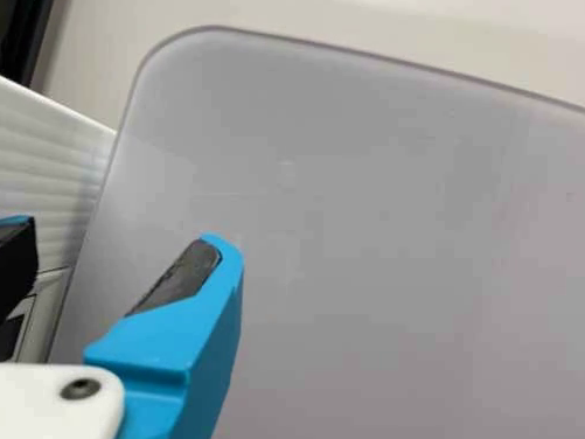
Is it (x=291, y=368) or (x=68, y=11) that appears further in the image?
(x=68, y=11)

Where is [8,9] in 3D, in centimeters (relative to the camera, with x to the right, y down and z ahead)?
(-55.9, -41.3, 100.5)

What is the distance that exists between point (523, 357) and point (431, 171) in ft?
0.326

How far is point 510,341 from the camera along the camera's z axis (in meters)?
0.263

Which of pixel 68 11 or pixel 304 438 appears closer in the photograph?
pixel 304 438

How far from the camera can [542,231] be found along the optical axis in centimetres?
26.3

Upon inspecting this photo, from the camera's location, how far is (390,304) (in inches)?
10.48

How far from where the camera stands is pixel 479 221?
0.264 m

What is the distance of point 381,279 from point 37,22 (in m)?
0.999

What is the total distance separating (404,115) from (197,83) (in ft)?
0.351

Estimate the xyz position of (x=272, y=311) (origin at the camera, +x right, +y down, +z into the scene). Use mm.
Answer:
(-10, 46, 269)

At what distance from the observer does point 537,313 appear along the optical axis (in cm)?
26.2

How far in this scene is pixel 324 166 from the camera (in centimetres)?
26.7

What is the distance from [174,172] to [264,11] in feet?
2.292

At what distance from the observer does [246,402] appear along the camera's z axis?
10.65 inches

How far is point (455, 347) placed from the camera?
26.4 cm

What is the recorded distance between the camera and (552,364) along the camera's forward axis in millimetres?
261

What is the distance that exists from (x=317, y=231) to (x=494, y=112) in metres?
0.105

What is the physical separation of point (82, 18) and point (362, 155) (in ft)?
2.881

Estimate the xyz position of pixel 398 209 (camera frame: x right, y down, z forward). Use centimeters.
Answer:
(5.3, -0.5, 26.6)

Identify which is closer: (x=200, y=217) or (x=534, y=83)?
(x=200, y=217)
